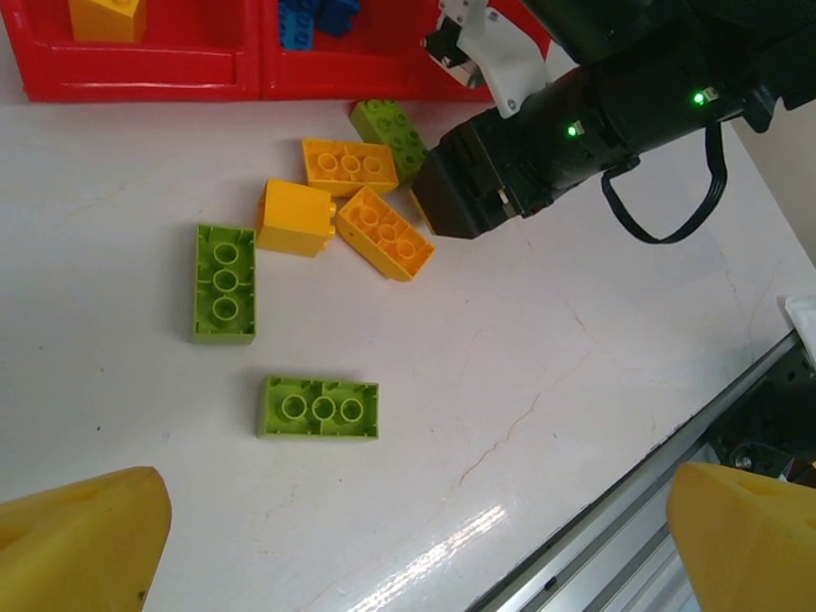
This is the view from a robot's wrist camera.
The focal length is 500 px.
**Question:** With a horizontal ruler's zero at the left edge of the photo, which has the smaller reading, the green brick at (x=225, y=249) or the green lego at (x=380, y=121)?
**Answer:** The green brick

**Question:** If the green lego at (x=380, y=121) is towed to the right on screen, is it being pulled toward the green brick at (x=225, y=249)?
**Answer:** No

